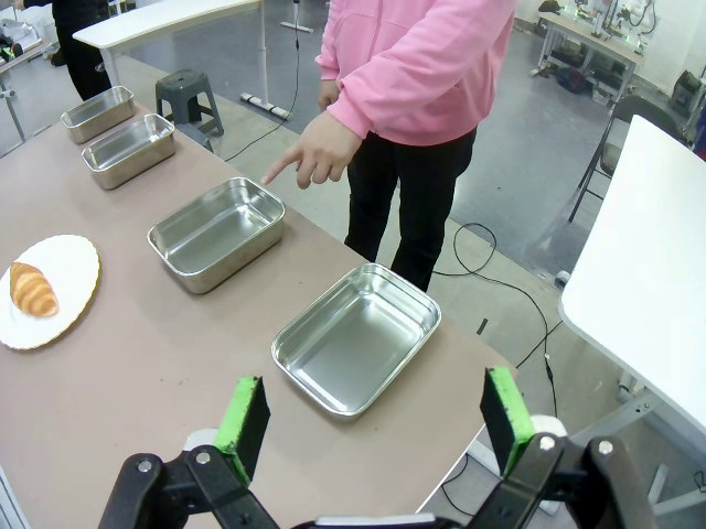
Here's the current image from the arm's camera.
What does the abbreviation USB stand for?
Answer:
Universal Serial Bus
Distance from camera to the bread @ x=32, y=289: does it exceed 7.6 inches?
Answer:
Yes
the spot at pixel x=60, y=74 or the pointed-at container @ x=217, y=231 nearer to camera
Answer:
pointed-at container @ x=217, y=231
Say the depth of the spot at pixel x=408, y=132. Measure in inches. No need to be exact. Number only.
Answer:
34
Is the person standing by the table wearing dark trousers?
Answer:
Yes, the person's trousers are black.
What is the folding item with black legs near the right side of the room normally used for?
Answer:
It is a chair, normally used for sitting on.
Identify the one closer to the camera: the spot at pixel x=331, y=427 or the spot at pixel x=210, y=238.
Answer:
spot at pixel x=331, y=427
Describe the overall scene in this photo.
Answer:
A brown table holds a row of metal containers and a white plate with a croissant on it. A person in a pink top stands beside the table with one hand extended over it, and black gripper jaws with green pads show at the bottom. Behind them is a room with white tables, a stool, a folding chair and cables on the floor.
